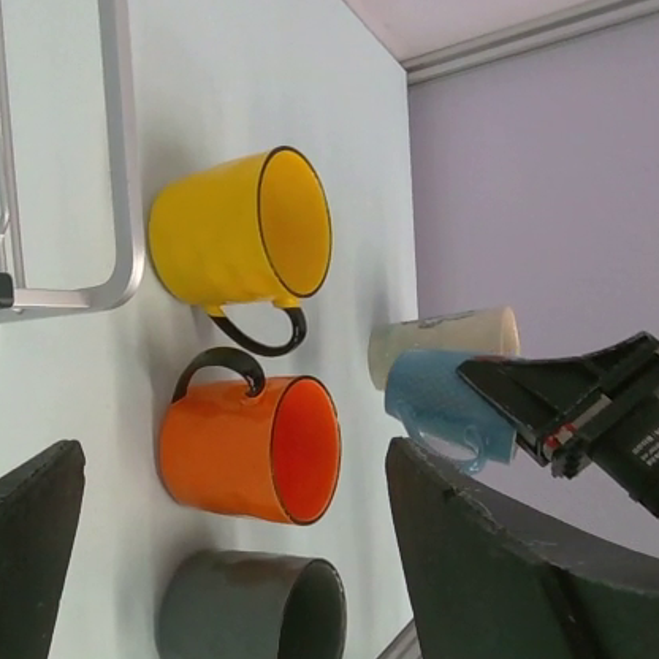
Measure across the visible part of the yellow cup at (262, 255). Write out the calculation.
Physical span ≈ 11.2 cm
Edges: (164, 285), (330, 236)
Apparent span = √((330 − 164)² + (285 − 236)²) = 173 px
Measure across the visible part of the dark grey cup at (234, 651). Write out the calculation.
Physical span ≈ 11.5 cm
Edges: (159, 651), (342, 651)
Apparent span = 342 − 159 = 183 px
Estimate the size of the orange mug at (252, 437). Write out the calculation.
Physical span ≈ 11.5 cm
Edges: (167, 416), (339, 459)
Apparent span = √((339 − 167)² + (459 − 416)²) = 177 px
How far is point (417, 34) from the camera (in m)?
0.761
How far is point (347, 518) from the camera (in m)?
0.613
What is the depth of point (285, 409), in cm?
39.9
